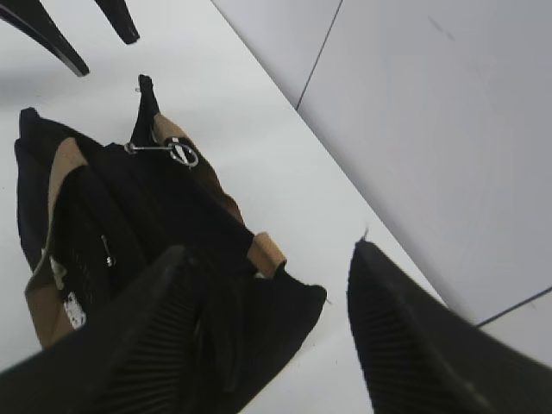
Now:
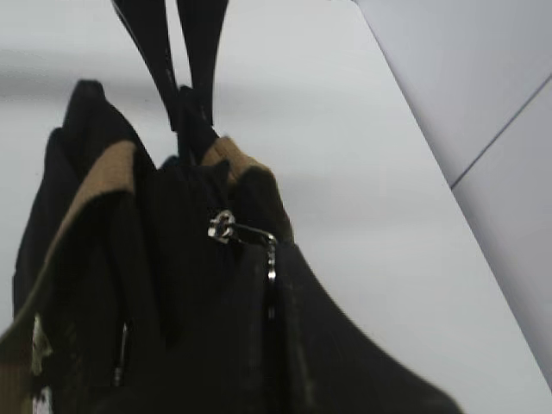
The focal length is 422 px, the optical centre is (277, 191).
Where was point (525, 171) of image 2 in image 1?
[335, 85]
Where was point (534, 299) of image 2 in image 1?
[356, 166]
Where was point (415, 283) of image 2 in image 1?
[284, 175]
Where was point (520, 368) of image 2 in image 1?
[354, 207]
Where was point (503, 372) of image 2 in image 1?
[345, 211]
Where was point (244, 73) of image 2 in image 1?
[114, 49]
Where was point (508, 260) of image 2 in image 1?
[338, 146]
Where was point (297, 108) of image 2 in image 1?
[168, 70]
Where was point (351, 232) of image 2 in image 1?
[235, 153]
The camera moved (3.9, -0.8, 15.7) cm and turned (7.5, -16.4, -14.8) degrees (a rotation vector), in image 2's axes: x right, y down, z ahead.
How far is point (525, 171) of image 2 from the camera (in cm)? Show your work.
In image 1: (335, 85)
Lens distortion: small
With the camera's turn undone = (335, 85) rotated by (-7.5, 16.4, 14.8) degrees = (484, 171)
Parallax in x = 484 − 525 = -41 px
Pixels from centre = 484 − 277 = 207 px
Depth = (focal length × move right − pixels from centre × move ahead) / parallax = (422 × 3.9 − 207 × 15.7) / (-41) = (1645.8 − 3249.9) / (-41) = -1604.1 / (-41) = 39.1 cm
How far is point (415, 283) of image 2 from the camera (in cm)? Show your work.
In image 1: (284, 175)
Lens distortion: small
With the camera's turn undone = (284, 175) rotated by (-7.5, 16.4, 14.8) degrees = (405, 249)
Parallax in y = 249 − 283 = -34 px
Pixels from centre = 249 − 191 = 58 px
Depth = (focal length × move down − pixels from centre × move ahead) / parallax = (422 × (-0.8) − 58 × 15.7) / (-34) = (-337.6 − 910.6) / (-34) = -1248.2 / (-34) = 36.7 cm
